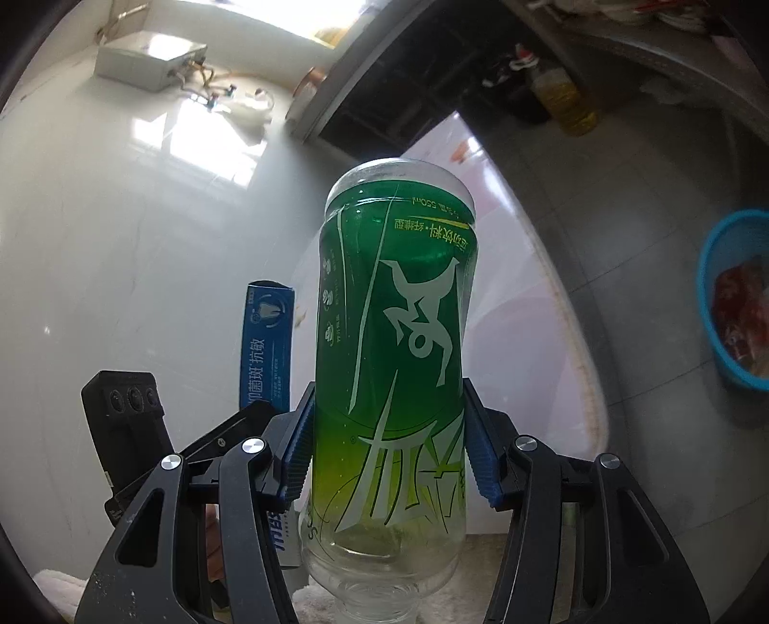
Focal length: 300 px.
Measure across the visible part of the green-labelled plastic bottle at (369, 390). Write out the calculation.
Actual size ≈ 5.2 cm
Edge pixels: (315, 388), (463, 395)
Apparent size = sqrt((463 - 315)^2 + (395 - 388)^2) = 148 px
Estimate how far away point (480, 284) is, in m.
0.242
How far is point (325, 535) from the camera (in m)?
0.082
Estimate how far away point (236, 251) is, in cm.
72.7
